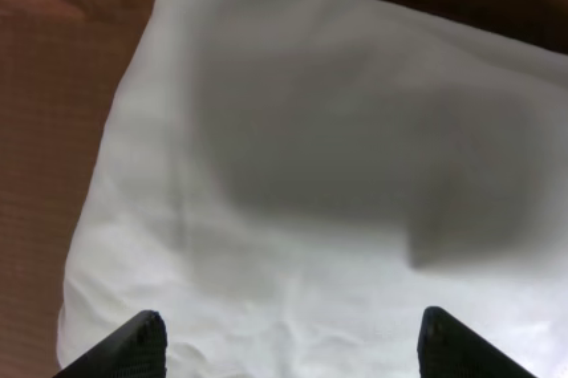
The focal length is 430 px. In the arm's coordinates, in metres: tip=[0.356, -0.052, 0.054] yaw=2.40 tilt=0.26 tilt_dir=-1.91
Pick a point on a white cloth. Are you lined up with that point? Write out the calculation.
White cloth: pixel (372, 165)
Going straight down, the gripper lands at: (295, 243)
Error right in the image ≈ 0.025 m
Error up in the image ≈ 0.028 m
Image right, in the arm's axes = (cos(yaw), sin(yaw)) = (cos(2.40), sin(2.40)) = (-0.737, 0.675)
Image up, in the arm's axes = (-sin(yaw), cos(yaw)) = (-0.675, -0.737)
Move = error right · image right + error up · image up = 0.025 · (-0.737, 0.675) + 0.028 · (-0.675, -0.737) = (-0.037, -0.004) m
New position = tip + move = (0.356, -0.052) + (-0.037, -0.004) = (0.319, -0.056) m
Length of the move = √((-0.037)² + (-0.004)²) = 0.037 m
Lined up (within 0.02 m)? 0.037 ≥ 0.02, so no
